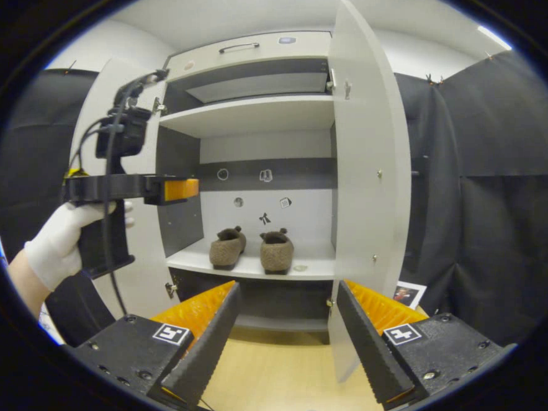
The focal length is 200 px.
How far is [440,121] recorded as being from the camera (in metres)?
0.73

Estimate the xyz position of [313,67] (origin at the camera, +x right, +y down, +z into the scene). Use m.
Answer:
(0.104, -0.447, 0.426)

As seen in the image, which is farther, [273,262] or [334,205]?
[334,205]

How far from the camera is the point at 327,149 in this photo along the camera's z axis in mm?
645

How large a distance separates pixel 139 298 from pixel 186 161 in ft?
1.66

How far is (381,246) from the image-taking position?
16.7cm

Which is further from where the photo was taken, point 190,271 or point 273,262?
point 190,271

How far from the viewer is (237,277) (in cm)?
73.0

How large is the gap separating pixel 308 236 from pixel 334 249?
0.13 metres

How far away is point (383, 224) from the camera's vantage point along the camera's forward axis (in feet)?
0.56

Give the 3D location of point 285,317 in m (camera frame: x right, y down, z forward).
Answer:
(0.027, 0.365, 0.487)

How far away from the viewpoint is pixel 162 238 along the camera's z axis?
0.49 meters

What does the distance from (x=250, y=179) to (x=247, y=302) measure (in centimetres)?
48.0

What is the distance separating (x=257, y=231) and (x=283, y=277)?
311 millimetres

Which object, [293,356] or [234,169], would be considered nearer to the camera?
[293,356]

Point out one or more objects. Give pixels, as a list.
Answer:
- wooden floor (274,376)

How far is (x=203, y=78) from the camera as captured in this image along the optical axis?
0.47m

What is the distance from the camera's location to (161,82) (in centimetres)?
39.5
